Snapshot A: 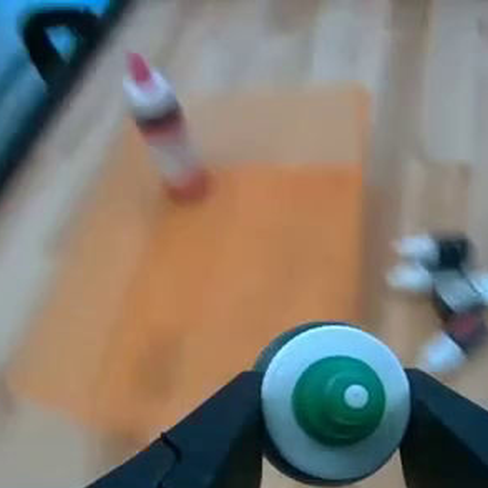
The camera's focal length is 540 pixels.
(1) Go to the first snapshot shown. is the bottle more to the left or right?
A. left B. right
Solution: A
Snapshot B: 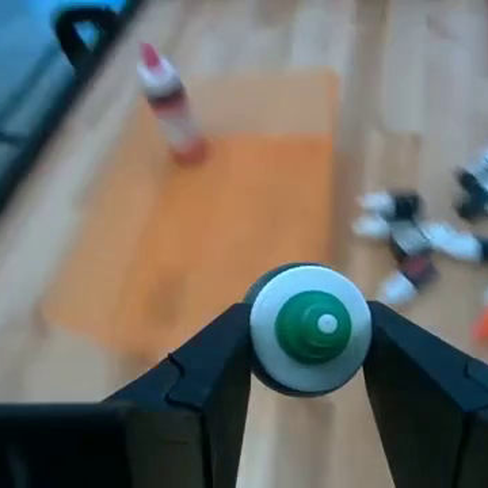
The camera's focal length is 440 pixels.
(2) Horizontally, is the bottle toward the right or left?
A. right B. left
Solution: B
